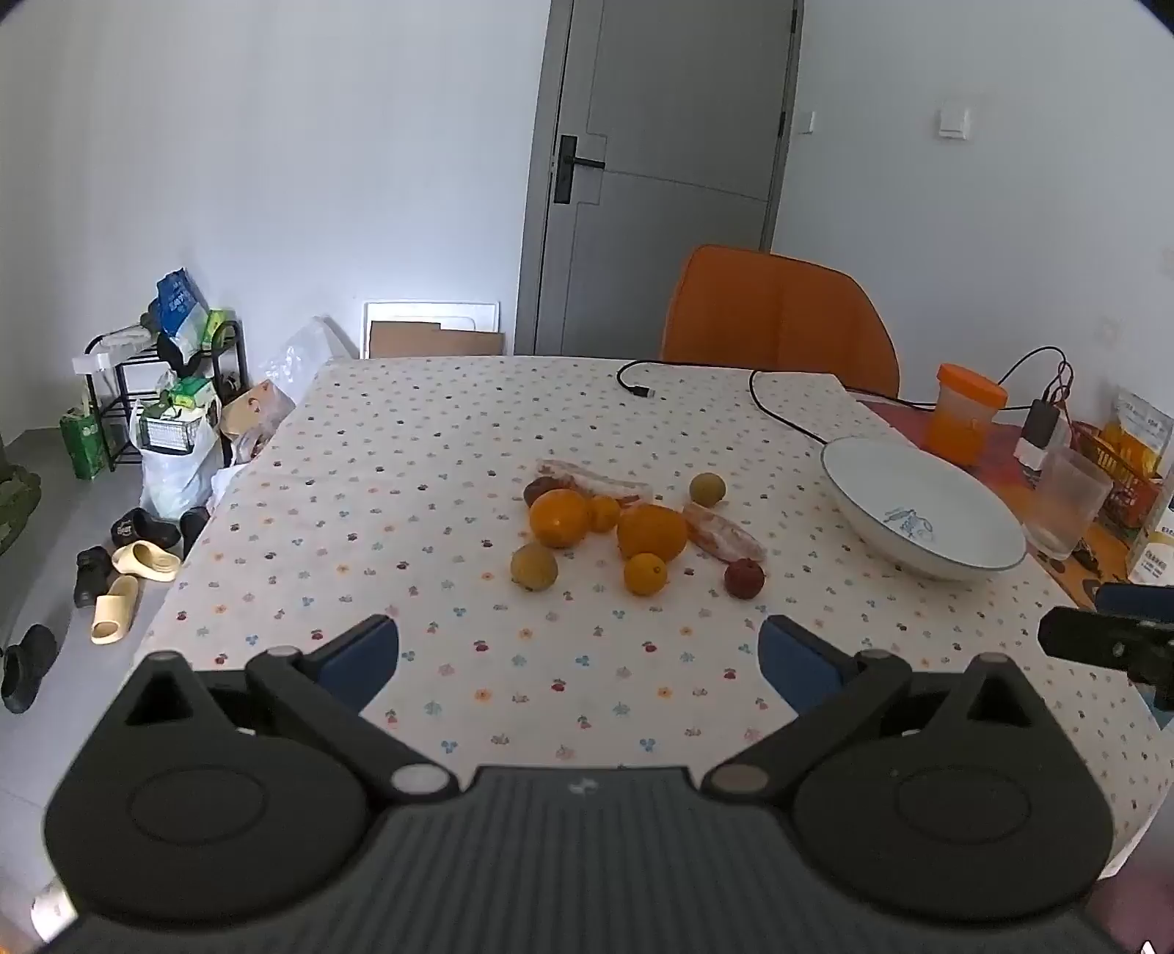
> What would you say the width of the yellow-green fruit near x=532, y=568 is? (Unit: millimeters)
Around 26 millimeters, I'd say.
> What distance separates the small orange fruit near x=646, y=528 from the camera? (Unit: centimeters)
It's about 33.0 centimeters away.
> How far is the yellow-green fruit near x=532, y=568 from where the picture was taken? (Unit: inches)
Estimated at 12.1 inches.
